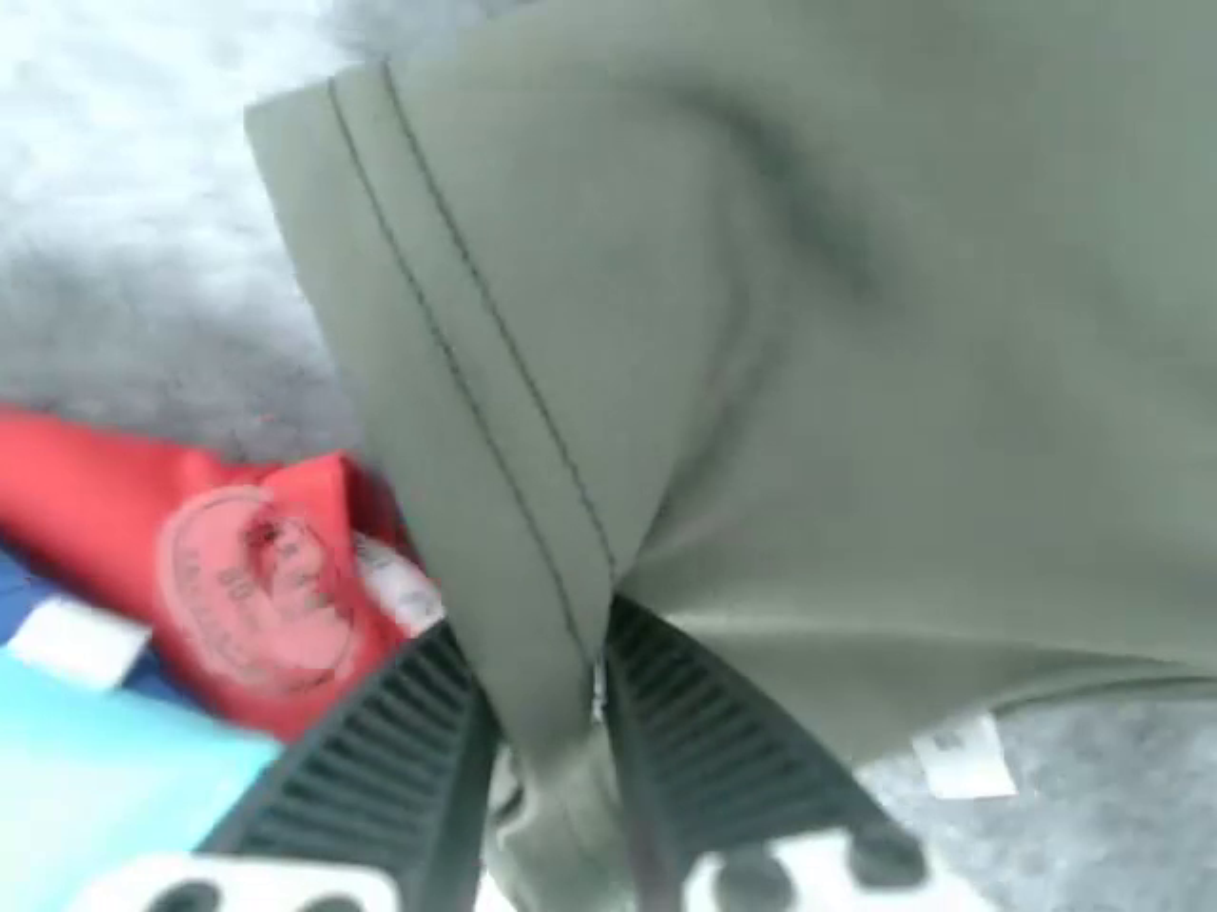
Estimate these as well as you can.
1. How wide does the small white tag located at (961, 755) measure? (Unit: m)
0.017 m
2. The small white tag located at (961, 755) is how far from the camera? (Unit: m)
0.182 m
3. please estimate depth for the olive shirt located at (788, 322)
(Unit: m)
0.164 m
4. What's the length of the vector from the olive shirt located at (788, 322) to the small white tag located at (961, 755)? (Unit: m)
0.099 m
